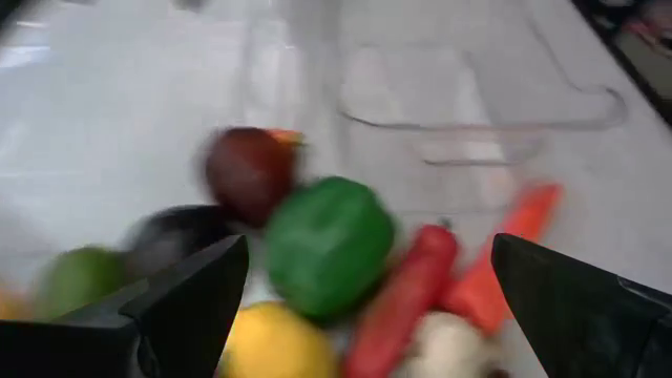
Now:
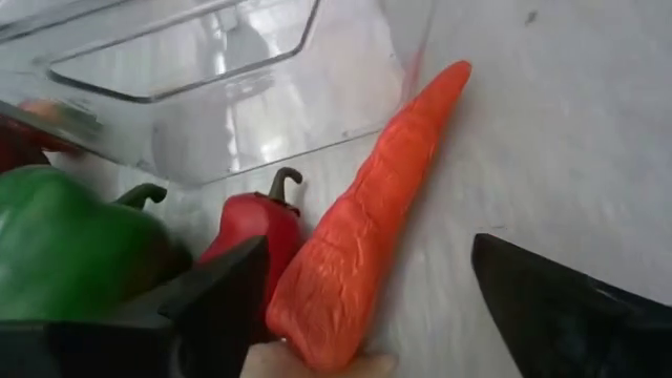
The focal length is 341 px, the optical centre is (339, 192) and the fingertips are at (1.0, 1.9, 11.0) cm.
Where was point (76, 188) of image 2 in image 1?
[371, 199]
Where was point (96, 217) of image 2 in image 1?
[379, 219]
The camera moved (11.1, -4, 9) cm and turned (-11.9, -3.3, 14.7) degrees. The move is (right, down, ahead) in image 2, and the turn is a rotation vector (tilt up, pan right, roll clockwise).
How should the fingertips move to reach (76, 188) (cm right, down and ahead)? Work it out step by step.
Match in image 1: (371, 199)
Lens distortion: small
With the camera's turn undone = (371, 199) rotated by (11.9, 3.3, -14.7) degrees = (383, 117)
Shift in x = 383 - 76 = 307 px
Pixels from centre = 383 - 339 = 44 px
Depth = (focal length * move right - pixels from centre * move ahead) / shift = (341 * 11.1 - 44 * 9) / 307 = (3785.1 - 396) / 307 = 3389.1 / 307 = 11.0 cm
Right of the camera = (x - centre x) * depth / focal length = (76 - 339) * 11.0 / 341 = -8.5 cm
Down from the camera = (y - centre y) * depth / focal length = (188 - 192) * 11.0 / 341 = -0.1 cm
Offset = (right, down, depth) - fingertips = (-8.5, -0.1, 11.0) - (1.0, 1.9, 11.0) = (-9.5, -2.0, 0.0) cm
Would closing now pinch that exact spot? no
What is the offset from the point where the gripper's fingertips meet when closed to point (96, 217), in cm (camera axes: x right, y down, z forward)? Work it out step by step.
Match in image 1: (379, 219)
Lens distortion: small
With the camera's turn undone = (379, 219) rotated by (11.9, 3.3, -14.7) degrees = (396, 135)
Shift in x = 396 - 96 = 300 px
Pixels from centre = 396 - 339 = 57 px
Depth = (focal length * move right - pixels from centre * move ahead) / shift = (341 * 11.1 - 57 * 9) / 300 = (3785.1 - 513) / 300 = 3272.1 / 300 = 10.9 cm
Right of the camera = (x - centre x) * depth / focal length = (96 - 339) * 10.9 / 341 = -7.8 cm
Down from the camera = (y - centre y) * depth / focal length = (217 - 192) * 10.9 / 341 = 0.8 cm
Offset = (right, down, depth) - fingertips = (-7.8, 0.8, 10.9) - (1.0, 1.9, 11.0) = (-8.8, -1.1, -0.1) cm
Would closing now pinch that exact spot? no
